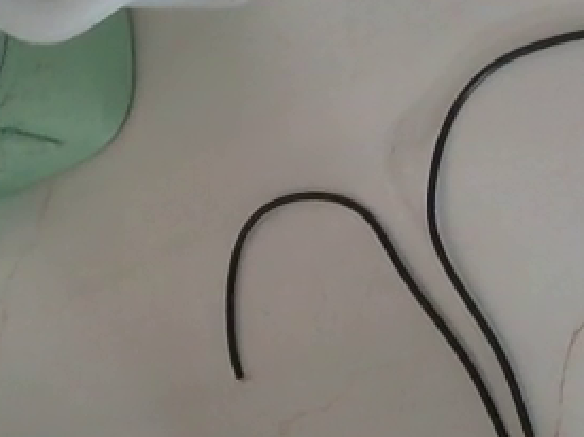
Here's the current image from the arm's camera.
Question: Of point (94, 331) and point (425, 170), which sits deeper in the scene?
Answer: point (94, 331)

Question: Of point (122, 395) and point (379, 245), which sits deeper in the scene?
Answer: point (122, 395)

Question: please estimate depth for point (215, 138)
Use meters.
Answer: 0.361 metres

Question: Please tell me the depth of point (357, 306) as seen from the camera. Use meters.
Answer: 0.321 metres

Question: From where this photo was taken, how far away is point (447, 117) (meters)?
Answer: 0.307 metres

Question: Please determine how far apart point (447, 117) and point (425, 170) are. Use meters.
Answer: 0.021 metres

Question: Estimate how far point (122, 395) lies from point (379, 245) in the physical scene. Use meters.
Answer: 0.140 metres

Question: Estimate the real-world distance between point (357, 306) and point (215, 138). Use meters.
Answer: 0.098 metres

